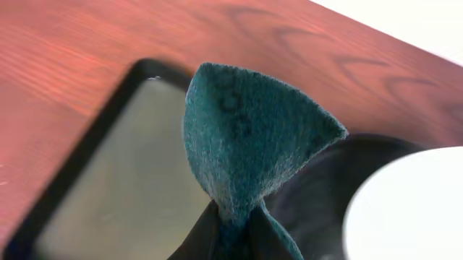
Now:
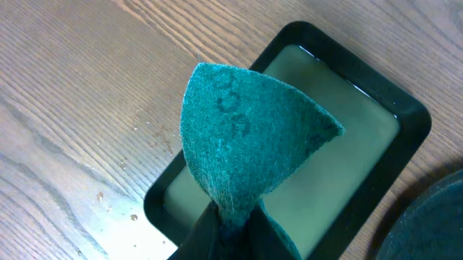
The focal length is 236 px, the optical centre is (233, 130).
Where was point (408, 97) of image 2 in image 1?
hidden
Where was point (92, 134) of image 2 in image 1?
out of view
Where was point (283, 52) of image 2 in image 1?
[142, 87]
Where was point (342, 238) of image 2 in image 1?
hidden
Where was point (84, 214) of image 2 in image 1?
out of view
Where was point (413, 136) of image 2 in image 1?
hidden
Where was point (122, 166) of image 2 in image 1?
out of view
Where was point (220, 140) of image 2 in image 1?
moved
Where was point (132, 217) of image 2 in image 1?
out of view
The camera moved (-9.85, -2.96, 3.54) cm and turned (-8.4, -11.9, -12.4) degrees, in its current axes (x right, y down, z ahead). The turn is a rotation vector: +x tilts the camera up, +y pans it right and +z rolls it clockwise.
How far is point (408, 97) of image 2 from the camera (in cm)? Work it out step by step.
Same point in image 1: hidden, so can't triangulate
Depth by eye ≈ 26.9 cm
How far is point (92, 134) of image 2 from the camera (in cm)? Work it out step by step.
Same point in image 1: out of view, so can't triangulate
Depth by eye ≈ 28.4 cm
